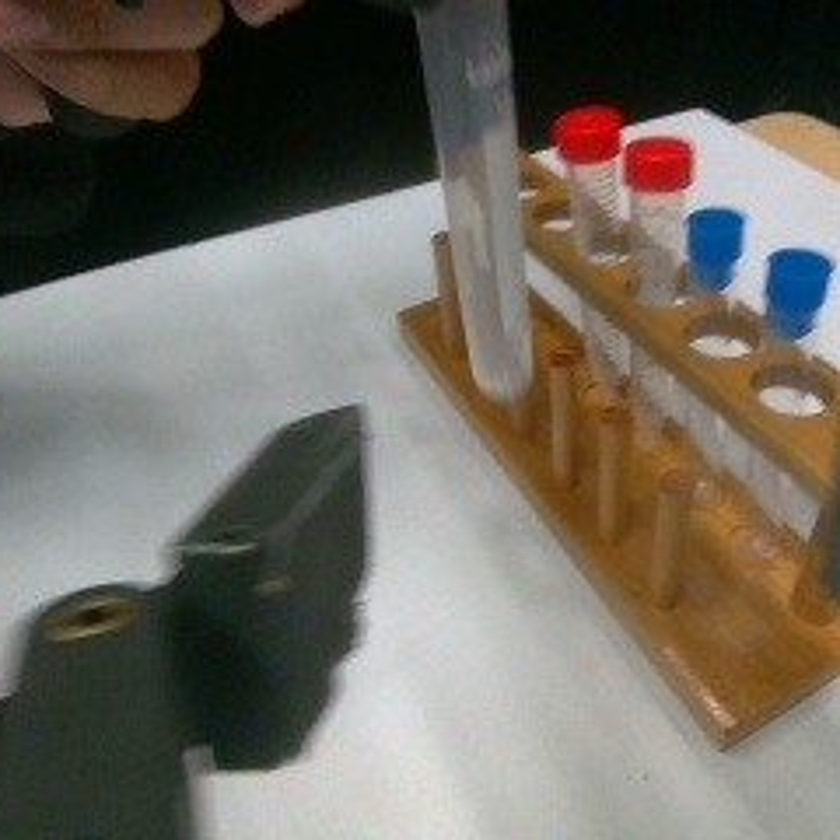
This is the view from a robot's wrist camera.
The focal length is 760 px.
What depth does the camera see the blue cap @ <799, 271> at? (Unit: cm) I'd say 19.1cm.
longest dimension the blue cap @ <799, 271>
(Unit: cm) 2.3cm, roughly.
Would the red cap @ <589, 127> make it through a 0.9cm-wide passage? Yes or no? no
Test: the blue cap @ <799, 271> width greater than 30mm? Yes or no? no
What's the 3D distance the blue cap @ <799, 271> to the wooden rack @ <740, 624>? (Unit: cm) Best guess: 11.2cm.
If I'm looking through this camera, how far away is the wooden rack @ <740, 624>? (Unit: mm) It's about 238mm away.
